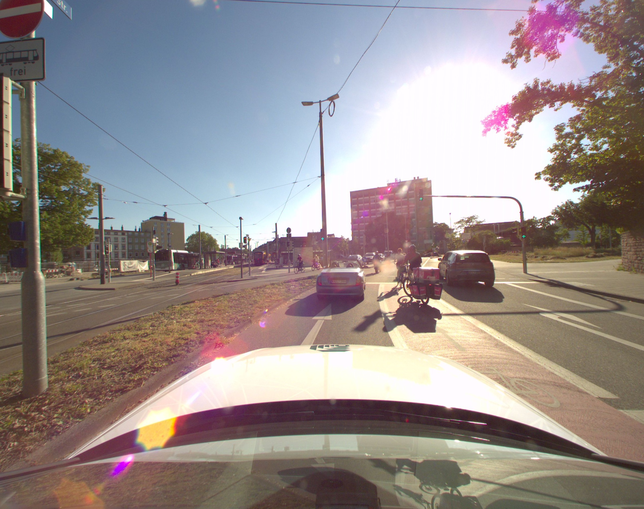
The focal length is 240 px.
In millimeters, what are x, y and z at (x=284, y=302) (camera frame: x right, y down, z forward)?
(-1352, 1579, 7743)

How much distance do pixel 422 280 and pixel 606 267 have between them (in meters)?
18.4

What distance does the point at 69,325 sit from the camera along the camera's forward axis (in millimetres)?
6063

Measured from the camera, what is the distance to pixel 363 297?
8.15 metres

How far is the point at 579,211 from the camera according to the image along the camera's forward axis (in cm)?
1429

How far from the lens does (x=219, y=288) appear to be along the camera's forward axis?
42.0 feet

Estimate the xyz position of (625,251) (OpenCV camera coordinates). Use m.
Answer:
(18.60, -0.12, 14.99)

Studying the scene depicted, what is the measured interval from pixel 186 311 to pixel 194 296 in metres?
4.33

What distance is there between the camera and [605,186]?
11943 mm

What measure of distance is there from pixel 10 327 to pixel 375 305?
972cm

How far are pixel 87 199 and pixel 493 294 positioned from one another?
61.7m

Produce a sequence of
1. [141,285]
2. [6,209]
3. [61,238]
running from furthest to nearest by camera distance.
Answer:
[61,238] > [6,209] > [141,285]

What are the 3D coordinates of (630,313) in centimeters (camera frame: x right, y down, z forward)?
(744, 145, 590)

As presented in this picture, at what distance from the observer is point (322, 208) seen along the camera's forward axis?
16358mm

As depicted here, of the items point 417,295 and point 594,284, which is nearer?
point 417,295

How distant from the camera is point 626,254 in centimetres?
1469

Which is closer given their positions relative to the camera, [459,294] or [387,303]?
[387,303]

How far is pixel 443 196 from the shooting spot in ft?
54.9

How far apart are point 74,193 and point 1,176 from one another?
57937 millimetres

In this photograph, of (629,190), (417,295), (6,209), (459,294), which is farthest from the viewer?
(6,209)

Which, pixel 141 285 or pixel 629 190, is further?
pixel 141 285

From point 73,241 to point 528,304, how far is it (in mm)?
54982

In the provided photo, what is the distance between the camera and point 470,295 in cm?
860
